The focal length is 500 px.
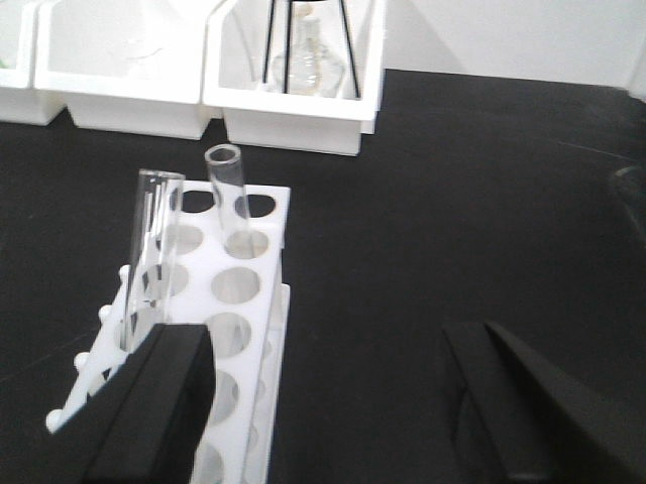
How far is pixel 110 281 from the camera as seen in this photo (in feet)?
1.211

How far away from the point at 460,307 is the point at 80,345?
0.261 m

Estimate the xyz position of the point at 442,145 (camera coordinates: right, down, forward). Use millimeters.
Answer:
(130, -87, 542)

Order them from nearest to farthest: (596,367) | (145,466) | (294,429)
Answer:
(145,466), (294,429), (596,367)

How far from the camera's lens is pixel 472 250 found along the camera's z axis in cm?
41.4

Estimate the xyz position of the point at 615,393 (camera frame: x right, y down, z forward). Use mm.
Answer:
(183, 105, 316)

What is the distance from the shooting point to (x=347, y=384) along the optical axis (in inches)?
12.32

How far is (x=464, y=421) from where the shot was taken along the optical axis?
8.9 centimetres

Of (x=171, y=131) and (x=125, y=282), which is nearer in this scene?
(x=125, y=282)

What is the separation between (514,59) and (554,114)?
82 millimetres

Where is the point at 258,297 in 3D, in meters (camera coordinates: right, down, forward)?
(-0.030, 0.034, 0.235)

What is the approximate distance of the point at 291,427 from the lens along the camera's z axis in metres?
0.291

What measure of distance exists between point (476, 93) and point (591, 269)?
1.032ft

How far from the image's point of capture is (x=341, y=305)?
363 mm

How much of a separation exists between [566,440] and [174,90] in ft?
1.443

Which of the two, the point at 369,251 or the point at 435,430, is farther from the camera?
the point at 369,251

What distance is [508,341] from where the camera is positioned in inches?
3.81

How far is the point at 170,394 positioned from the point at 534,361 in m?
0.063

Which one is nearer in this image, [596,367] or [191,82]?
[596,367]

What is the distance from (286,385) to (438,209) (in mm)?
224

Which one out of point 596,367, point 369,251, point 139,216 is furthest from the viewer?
point 369,251

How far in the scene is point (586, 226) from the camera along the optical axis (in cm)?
44.5

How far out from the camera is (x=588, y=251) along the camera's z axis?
41.9cm
